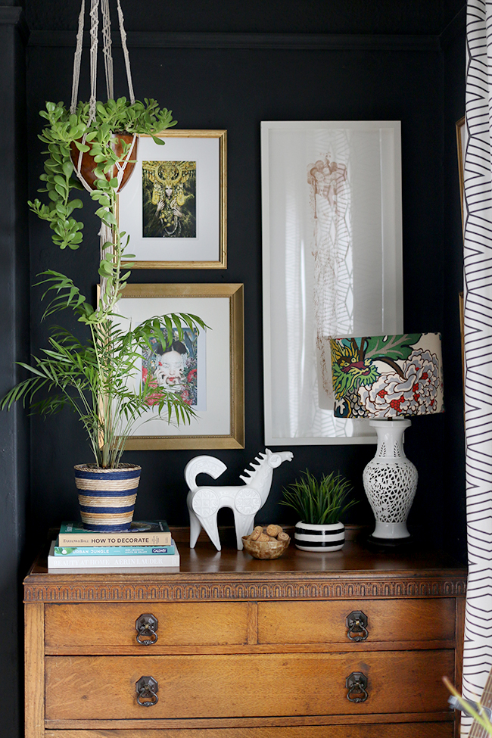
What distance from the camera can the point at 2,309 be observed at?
2.14 m

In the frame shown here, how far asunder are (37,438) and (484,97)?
1.79 m

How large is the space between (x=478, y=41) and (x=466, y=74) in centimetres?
9

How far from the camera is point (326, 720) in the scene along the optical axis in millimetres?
1993

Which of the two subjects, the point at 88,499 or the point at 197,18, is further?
the point at 197,18

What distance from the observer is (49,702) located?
1939 millimetres

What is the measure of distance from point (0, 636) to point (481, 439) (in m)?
1.56

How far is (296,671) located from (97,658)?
0.57 m

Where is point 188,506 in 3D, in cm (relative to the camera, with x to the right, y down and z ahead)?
(-20, 47, 231)

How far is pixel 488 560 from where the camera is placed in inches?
71.4

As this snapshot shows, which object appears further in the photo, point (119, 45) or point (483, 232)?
point (119, 45)

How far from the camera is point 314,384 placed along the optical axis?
249cm

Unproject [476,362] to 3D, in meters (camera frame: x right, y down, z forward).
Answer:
(0.62, -0.02, 1.85)

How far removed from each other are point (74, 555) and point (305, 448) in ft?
2.99

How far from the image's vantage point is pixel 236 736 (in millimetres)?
1967

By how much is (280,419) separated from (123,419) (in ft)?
1.86

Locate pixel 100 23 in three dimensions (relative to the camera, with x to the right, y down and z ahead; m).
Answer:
(-0.52, -1.23, 2.43)

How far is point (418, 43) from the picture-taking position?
2512 mm

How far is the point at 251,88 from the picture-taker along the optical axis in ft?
8.18

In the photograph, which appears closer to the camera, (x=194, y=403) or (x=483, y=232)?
(x=483, y=232)

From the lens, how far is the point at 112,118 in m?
2.05
